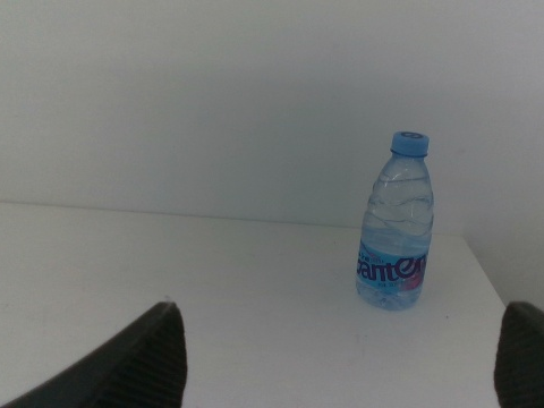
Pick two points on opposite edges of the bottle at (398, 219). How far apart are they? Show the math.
True size ≈ 6.0 cm
Edges: (363, 214), (431, 225)
Size in the image = sqrt((431 - 363)^2 + (225 - 214)^2) = 69 px
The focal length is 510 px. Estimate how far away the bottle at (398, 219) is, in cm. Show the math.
Distance from the camera = focal length * true size / size in the image = 510 * 6.0 / 69 = 44.3 cm
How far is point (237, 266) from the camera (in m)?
0.530
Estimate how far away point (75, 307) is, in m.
0.441
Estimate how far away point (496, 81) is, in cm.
58.0
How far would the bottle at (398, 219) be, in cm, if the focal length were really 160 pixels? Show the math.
Distance from the camera = focal length * true size / size in the image = 160 * 6.0 / 69 = 13.9 cm
